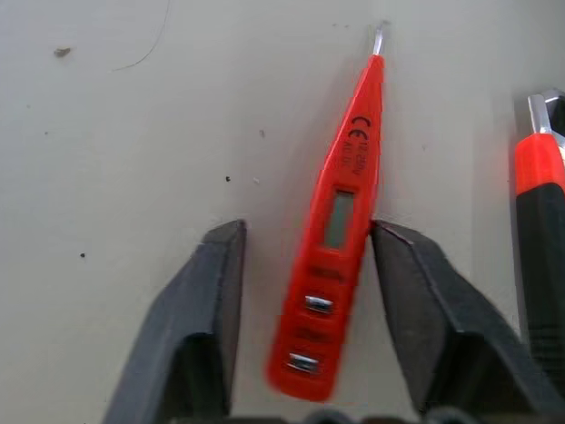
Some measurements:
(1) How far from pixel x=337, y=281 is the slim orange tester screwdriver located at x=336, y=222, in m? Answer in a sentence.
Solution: The straight-line distance between the slim orange tester screwdriver located at x=336, y=222 and pixel x=337, y=281 is 0.016 m.
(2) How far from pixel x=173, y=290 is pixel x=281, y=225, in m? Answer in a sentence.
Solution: The straight-line distance between pixel x=281, y=225 and pixel x=173, y=290 is 0.041 m.
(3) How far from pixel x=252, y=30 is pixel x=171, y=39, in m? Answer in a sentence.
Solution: The straight-line distance between pixel x=171, y=39 and pixel x=252, y=30 is 0.027 m.
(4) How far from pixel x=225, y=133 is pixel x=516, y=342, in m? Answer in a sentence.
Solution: The straight-line distance between pixel x=516, y=342 and pixel x=225, y=133 is 0.089 m.
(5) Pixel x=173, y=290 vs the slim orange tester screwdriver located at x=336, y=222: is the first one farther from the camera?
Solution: no
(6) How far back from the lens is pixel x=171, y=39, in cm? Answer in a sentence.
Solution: Seen from the camera, pixel x=171, y=39 lies at a depth of 11.7 cm.
